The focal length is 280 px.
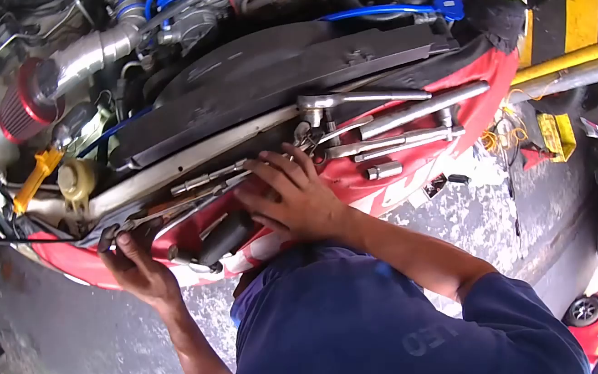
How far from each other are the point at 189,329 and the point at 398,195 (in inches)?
19.83

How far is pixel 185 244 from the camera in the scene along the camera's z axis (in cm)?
44.6

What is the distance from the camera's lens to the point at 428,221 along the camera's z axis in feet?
6.371

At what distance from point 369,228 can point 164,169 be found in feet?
1.068

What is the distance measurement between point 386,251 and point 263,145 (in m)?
0.244

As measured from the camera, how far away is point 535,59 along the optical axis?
4.085ft

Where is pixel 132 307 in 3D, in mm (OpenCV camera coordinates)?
(-1182, 851, 1595)

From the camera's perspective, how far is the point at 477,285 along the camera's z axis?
0.309m

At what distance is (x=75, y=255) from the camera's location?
1.797 feet

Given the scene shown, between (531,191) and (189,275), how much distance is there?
3.053m

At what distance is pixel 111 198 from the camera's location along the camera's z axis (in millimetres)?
401

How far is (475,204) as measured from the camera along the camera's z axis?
198.7cm

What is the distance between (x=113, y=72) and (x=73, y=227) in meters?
0.398

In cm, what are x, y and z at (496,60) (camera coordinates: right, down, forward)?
(44.6, -28.6, 47.6)

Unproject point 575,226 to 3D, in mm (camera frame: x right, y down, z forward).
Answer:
(3991, 643, 2564)

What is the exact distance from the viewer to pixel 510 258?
2175mm

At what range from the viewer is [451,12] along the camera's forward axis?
39.2 cm
